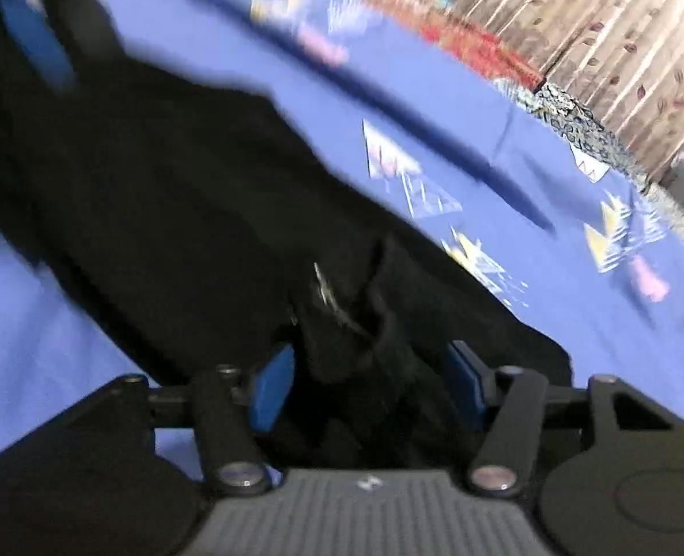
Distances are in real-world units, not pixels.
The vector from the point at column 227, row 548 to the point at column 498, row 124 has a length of 647 mm.
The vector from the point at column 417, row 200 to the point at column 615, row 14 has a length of 1144 mm.
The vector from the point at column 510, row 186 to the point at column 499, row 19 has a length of 909 mm.
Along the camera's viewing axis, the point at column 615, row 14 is 893 mm out.
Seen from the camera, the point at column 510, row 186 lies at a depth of 542 mm.
